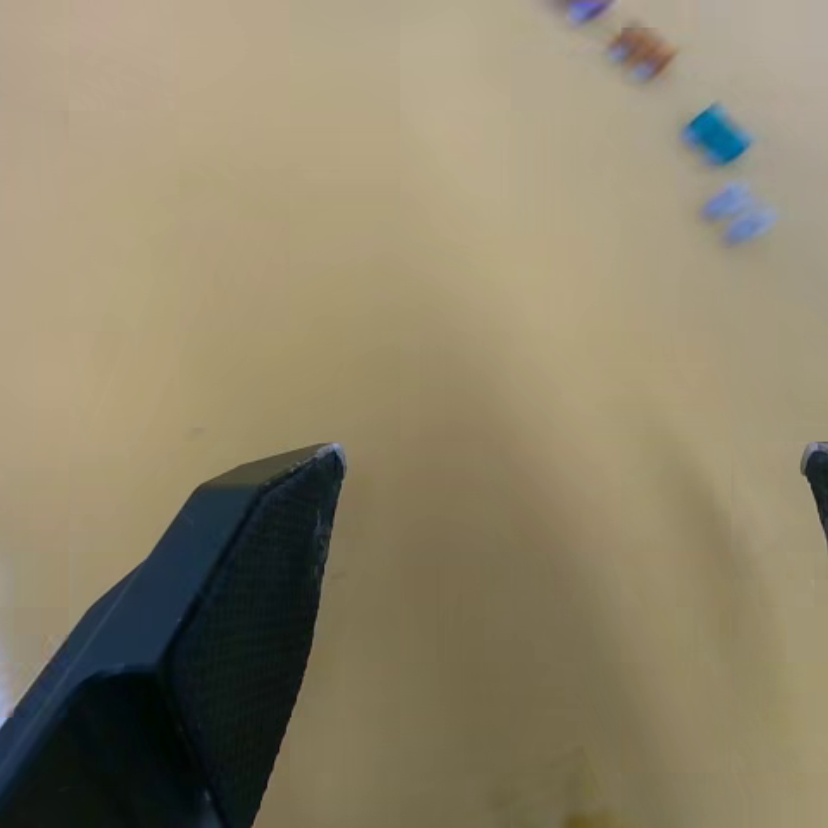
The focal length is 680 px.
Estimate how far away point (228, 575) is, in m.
0.065
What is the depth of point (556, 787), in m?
0.104
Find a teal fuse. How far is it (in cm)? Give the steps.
Position in the image: (711, 133)
Edge pixels: (697, 116), (737, 157)
Size in pixels = sqrt((737 - 697)^2 + (157 - 116)^2) = 57 px
True size: about 1.8 cm
Distance = focal length * true size / size in pixels = 680 * 1.8 / 57 = 21.5 cm
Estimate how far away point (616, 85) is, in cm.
22.1
